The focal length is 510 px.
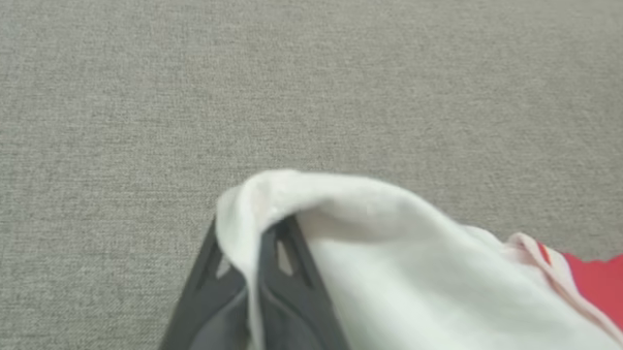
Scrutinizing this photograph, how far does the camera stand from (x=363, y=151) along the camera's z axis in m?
0.233

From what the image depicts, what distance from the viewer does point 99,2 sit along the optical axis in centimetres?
27.6

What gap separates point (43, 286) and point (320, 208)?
0.387ft

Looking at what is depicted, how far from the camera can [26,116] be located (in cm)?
20.7

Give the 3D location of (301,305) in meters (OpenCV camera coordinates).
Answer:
(-0.002, 0.020, 0.077)

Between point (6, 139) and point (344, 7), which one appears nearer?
point (6, 139)

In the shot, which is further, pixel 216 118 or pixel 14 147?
pixel 216 118

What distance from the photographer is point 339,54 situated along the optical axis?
279mm

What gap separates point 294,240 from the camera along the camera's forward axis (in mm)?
91

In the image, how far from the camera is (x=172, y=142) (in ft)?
0.699

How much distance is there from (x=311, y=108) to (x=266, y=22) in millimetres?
76

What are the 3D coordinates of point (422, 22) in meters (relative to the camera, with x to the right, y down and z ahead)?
(0.067, -0.095, 0.324)

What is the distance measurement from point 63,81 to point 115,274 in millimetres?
109

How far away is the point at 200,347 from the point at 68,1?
0.876ft

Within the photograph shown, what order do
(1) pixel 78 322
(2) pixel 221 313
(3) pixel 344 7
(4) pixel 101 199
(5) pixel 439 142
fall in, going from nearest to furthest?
(2) pixel 221 313 → (1) pixel 78 322 → (4) pixel 101 199 → (5) pixel 439 142 → (3) pixel 344 7

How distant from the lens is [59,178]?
0.190m

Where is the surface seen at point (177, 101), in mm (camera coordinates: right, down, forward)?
(-62, -35, 230)

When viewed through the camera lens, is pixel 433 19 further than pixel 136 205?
Yes

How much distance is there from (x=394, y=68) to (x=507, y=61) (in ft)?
0.239

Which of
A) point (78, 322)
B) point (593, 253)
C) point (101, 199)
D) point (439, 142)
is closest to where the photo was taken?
point (78, 322)

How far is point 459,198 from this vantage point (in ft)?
0.743

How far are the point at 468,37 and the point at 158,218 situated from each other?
0.732ft

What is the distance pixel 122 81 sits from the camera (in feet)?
0.763
